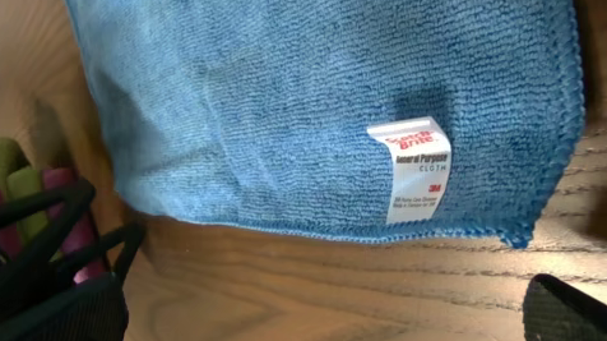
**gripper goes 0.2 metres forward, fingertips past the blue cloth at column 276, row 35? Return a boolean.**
True

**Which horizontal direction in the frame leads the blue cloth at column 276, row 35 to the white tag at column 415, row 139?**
right

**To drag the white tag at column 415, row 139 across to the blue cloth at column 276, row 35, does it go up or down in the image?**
up

